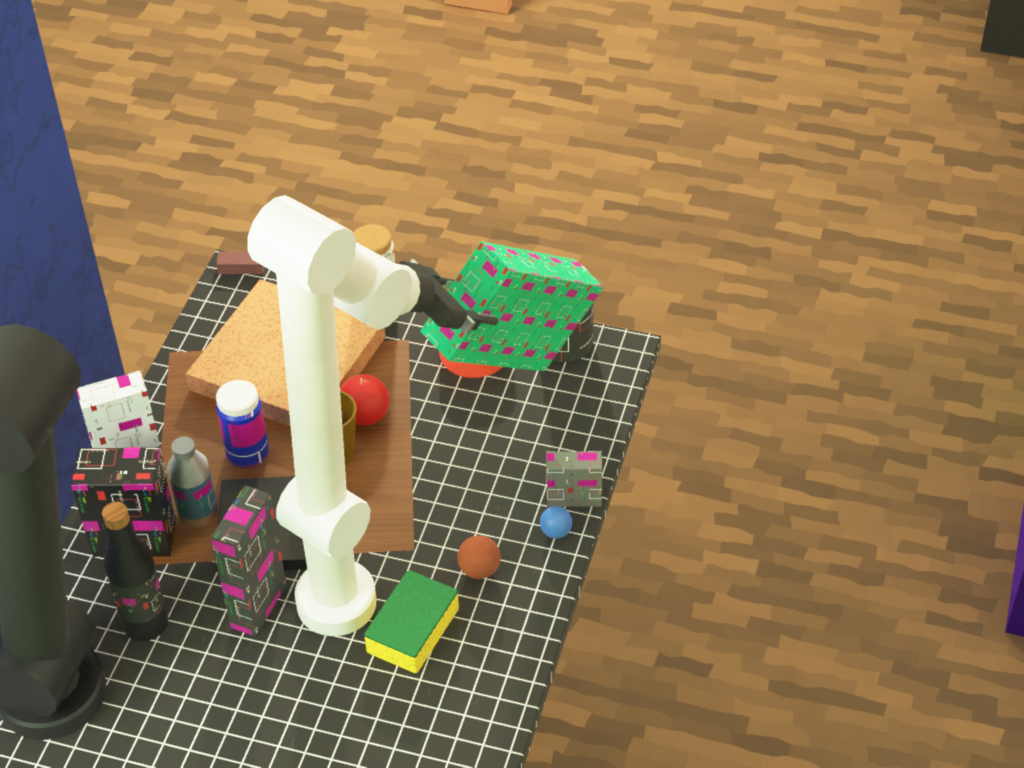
depth at the ball seen at column 479, row 557 - 2.49m
nearest to cam (the point at column 611, row 632|the box seen at column 119, row 413) - the box seen at column 119, row 413
the box seen at column 119, row 413 → the point at column 313, row 245 length - 0.65m
